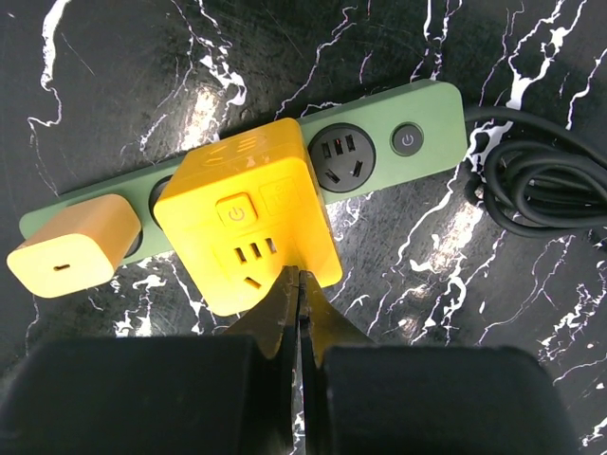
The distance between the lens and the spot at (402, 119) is 0.187m.
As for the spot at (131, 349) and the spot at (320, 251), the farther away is the spot at (320, 251).
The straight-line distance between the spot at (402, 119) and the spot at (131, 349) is 0.180m.
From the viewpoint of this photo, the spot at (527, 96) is 0.212m away.
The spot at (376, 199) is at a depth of 0.234m.
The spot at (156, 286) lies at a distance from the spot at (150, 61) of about 0.143m.
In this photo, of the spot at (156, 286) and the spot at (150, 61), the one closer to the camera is the spot at (150, 61).
